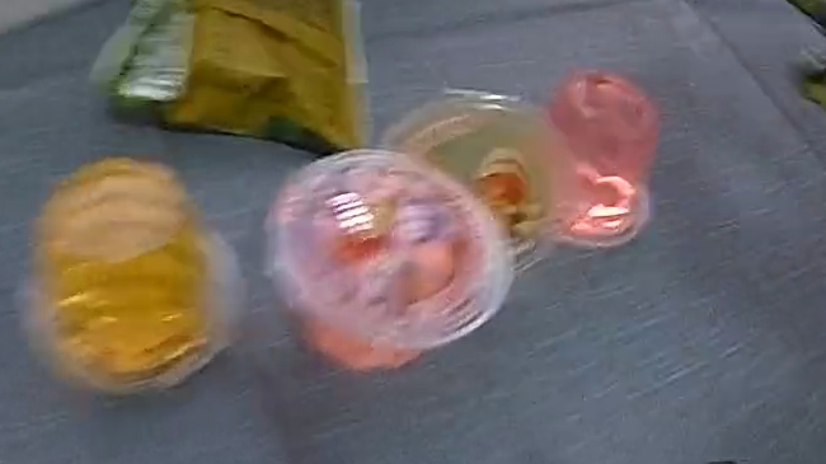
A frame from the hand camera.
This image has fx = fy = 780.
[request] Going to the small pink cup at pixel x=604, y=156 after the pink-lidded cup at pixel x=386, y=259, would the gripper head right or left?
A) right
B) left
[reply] A)
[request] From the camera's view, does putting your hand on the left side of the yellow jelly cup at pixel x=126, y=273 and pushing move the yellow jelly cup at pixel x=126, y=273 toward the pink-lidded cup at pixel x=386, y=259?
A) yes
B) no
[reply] A)
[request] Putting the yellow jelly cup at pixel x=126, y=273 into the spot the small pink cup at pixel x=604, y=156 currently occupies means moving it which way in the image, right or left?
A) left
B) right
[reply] B)
